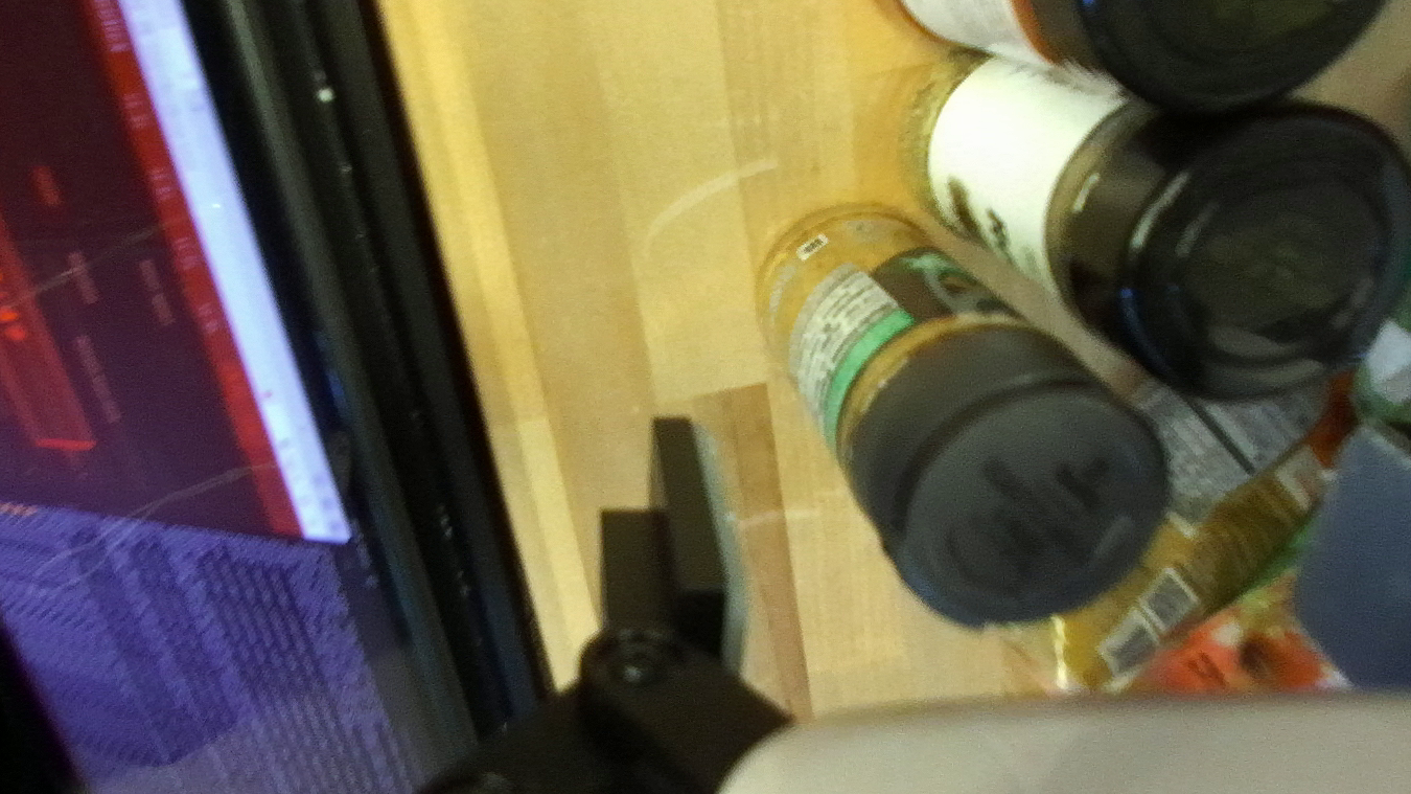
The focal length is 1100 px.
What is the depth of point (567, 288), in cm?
26.7
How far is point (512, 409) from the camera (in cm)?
28.0
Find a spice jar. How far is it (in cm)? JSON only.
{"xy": [1001, 457], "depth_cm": 16.5}
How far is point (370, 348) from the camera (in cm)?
26.8
